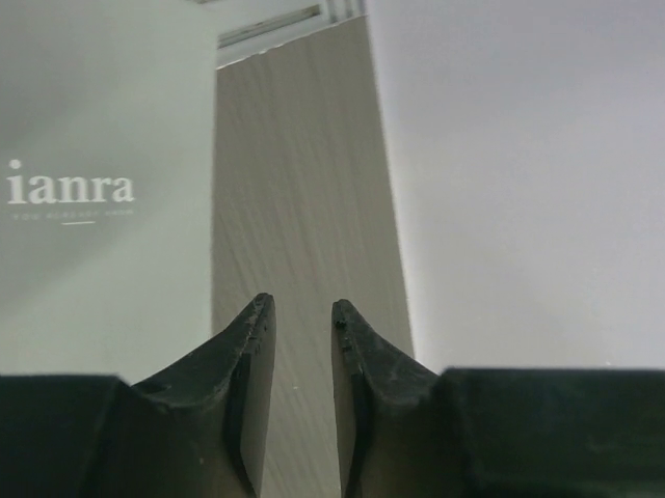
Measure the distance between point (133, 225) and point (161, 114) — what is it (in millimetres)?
58

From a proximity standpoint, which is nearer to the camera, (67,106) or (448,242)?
(67,106)

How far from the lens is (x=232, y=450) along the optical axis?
0.069 m

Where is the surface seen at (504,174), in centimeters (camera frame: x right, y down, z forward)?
(17.6, -7.6, 47.0)

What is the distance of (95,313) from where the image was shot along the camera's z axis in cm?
20.8

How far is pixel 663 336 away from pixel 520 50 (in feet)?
1.068

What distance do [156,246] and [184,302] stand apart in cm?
3.9

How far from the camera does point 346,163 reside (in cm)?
43.6

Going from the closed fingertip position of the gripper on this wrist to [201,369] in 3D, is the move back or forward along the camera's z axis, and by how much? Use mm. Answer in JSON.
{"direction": "back", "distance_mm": 67}

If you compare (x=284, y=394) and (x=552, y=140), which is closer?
(x=284, y=394)

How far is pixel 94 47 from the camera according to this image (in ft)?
0.617

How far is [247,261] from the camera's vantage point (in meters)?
0.342

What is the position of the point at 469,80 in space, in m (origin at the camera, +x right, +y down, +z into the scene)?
(0.131, -0.163, 0.439)

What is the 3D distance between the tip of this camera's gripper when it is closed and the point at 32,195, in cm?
12.2

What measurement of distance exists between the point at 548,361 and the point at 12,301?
57.0cm

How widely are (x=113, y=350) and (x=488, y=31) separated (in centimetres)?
39.8

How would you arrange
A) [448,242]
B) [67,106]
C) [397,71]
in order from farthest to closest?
[448,242]
[397,71]
[67,106]

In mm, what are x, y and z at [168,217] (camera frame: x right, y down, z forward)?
(-88, -17, 235)

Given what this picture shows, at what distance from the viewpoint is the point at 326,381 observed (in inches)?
18.05

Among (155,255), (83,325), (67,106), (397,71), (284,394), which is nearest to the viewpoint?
(67,106)

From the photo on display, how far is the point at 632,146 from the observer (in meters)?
0.400

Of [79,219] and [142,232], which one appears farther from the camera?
[142,232]

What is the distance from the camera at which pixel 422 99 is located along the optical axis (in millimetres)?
471

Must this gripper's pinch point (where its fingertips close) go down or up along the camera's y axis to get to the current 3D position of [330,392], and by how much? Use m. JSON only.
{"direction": "down", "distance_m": 0.132}

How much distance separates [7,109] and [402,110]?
39.2 cm

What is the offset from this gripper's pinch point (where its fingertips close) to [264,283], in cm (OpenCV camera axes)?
(-4.5, 0.9, 21.1)

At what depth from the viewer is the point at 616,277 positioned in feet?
1.533
